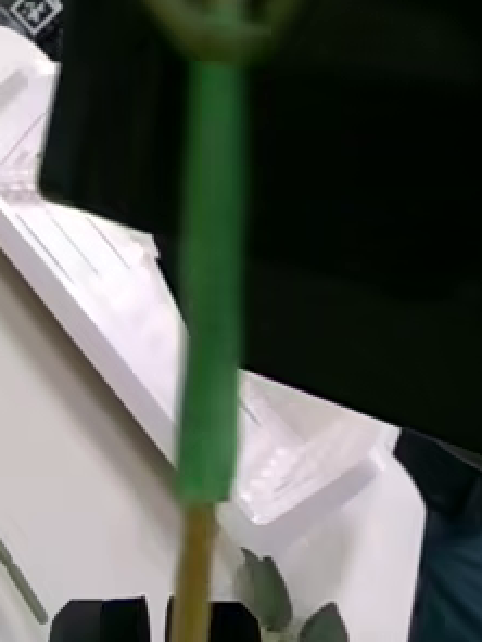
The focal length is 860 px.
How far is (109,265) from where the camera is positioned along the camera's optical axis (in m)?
0.73

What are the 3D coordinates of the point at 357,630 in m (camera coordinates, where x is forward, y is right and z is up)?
(0.662, 0.082, -0.221)

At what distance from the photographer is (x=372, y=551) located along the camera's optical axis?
770mm

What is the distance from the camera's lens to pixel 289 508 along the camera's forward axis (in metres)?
0.57

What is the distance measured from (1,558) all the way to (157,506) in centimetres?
15.2

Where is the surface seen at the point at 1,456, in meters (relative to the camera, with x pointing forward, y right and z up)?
(0.475, -0.133, -0.074)

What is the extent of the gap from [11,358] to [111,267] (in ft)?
0.68

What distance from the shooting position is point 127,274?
0.75 m

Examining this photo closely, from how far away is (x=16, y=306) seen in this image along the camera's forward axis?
1.916ft

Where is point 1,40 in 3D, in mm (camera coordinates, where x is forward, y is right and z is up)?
(917, -272, 319)

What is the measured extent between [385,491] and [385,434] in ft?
0.97

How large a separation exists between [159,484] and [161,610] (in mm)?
98

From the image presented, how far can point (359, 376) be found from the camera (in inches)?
4.15

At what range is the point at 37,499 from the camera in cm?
47.8

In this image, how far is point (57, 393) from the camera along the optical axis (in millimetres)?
557

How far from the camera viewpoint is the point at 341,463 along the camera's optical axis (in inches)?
23.97
